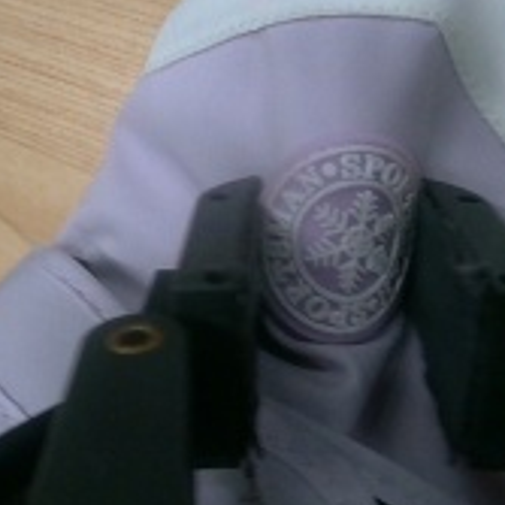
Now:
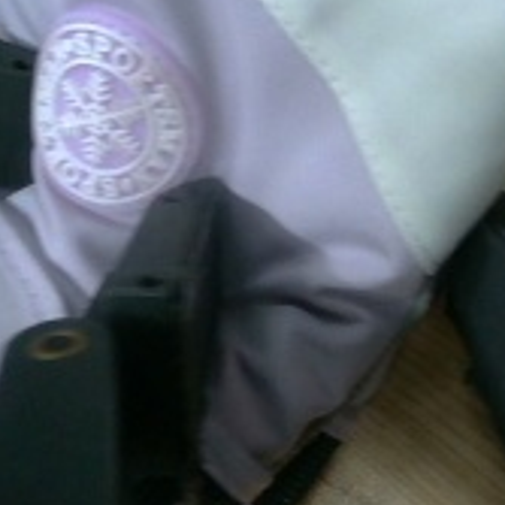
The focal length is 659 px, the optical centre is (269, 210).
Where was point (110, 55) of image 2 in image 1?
moved
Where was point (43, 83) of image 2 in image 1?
moved
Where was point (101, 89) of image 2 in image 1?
moved
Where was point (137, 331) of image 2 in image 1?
on the gripper
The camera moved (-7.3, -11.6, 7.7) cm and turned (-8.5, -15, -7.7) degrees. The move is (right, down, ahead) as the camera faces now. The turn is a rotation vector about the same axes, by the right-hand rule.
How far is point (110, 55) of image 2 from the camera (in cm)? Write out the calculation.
In image 1: it moved, so can't triangulate
Depth ≈ 8.7 cm
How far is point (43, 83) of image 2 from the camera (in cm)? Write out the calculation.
In image 1: it moved, so can't triangulate
Depth ≈ 9.0 cm
